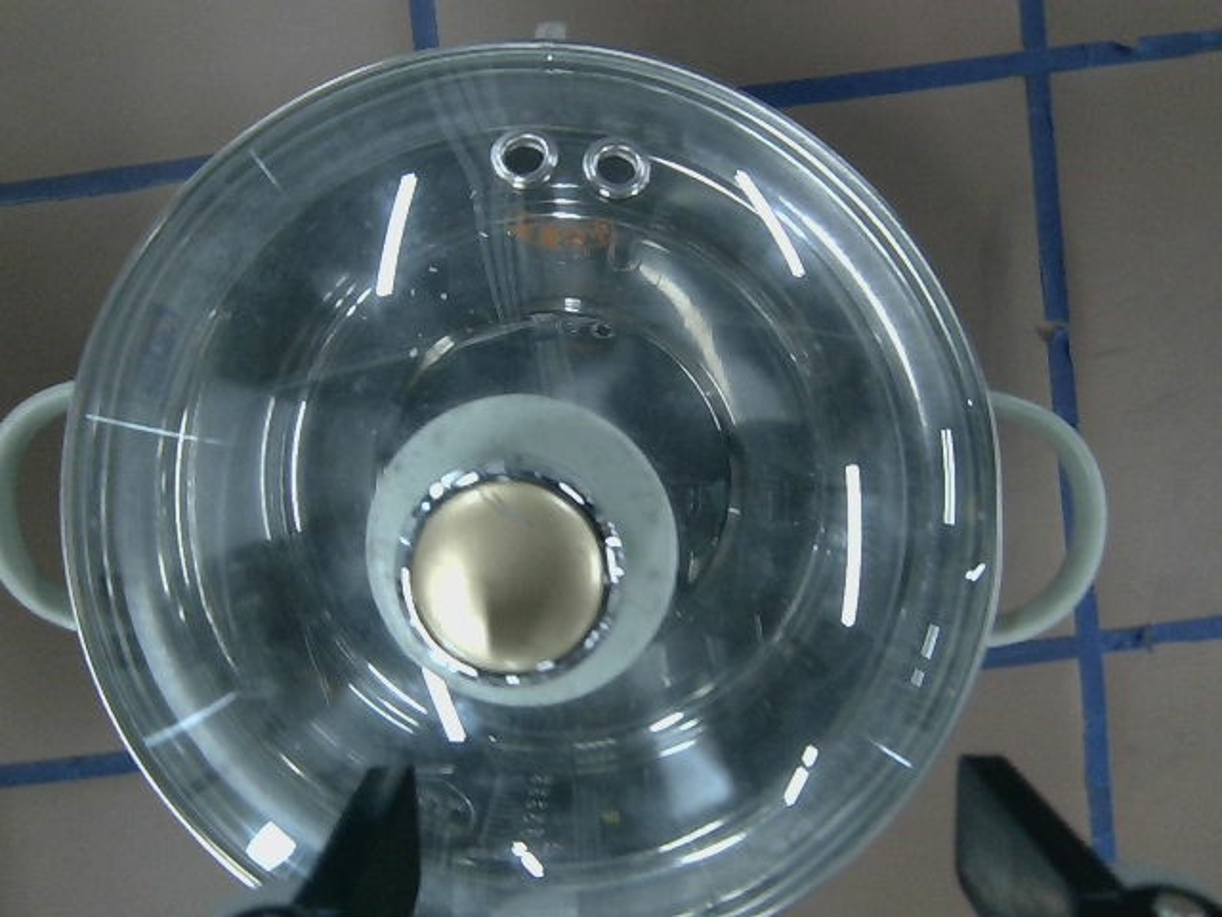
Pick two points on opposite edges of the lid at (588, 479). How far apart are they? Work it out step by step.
Real size ≈ 24.0 cm
Edge pixels: (65, 479), (995, 479)
Apparent size = 995 − 65 = 930 px
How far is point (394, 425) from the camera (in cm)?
30.1
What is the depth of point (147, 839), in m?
0.376
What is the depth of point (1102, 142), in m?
0.352
